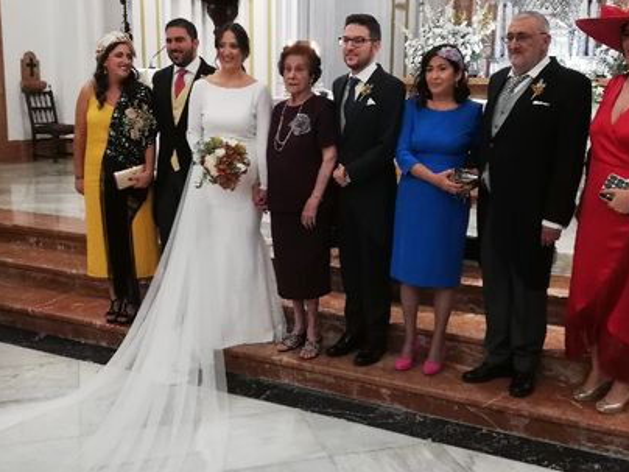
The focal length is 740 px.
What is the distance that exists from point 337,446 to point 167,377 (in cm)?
85

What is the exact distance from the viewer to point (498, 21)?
28.2ft

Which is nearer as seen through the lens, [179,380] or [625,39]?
[625,39]

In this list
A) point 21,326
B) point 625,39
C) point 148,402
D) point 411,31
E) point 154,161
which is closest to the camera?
point 625,39

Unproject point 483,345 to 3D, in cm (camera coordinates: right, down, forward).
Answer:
(80, 52, 351)

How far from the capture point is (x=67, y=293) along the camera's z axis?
15.7ft

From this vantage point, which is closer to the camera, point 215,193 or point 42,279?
point 215,193

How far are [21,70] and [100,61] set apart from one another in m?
7.06

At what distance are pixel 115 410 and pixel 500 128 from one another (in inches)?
77.7

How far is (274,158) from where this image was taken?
3344mm

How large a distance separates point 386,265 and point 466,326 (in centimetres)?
69

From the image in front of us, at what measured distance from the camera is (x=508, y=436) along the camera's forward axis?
10.2 feet

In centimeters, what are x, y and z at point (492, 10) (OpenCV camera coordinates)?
(210, -266, 867)

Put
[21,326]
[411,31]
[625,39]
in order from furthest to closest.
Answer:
[411,31] → [21,326] → [625,39]

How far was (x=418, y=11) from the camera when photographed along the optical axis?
10.2m

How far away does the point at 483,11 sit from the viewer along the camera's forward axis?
8.26 metres

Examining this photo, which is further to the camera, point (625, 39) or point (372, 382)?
point (372, 382)

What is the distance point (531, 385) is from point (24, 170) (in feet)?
24.4

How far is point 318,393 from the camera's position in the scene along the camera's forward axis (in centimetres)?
353

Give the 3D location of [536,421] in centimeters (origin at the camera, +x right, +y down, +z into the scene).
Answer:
(92, 77, 307)

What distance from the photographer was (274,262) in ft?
11.5

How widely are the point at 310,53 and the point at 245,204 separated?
2.67ft

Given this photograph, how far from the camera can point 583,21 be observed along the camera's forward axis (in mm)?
2791
